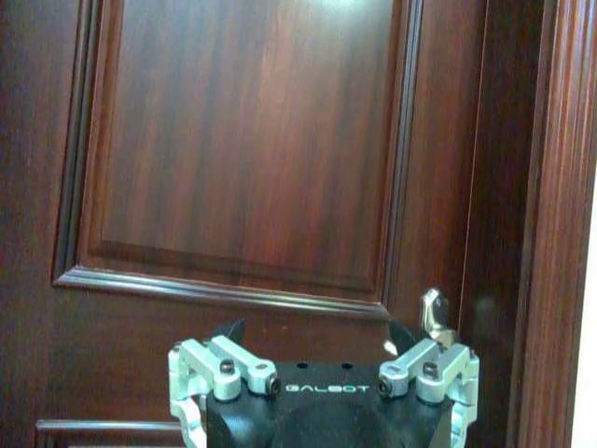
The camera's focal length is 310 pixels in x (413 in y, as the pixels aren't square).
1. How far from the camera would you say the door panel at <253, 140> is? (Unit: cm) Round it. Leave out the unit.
41
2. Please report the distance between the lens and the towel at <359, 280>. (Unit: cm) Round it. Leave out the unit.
can't see any towel
